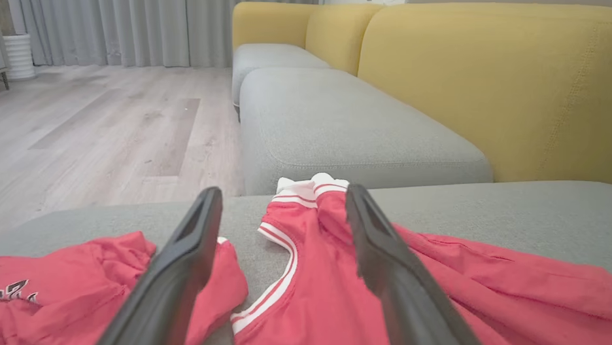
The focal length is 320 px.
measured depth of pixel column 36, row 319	211 millimeters.
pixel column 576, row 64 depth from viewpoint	659 millimeters.
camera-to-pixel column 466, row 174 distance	760 millimeters.
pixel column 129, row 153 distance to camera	1402 millimeters.
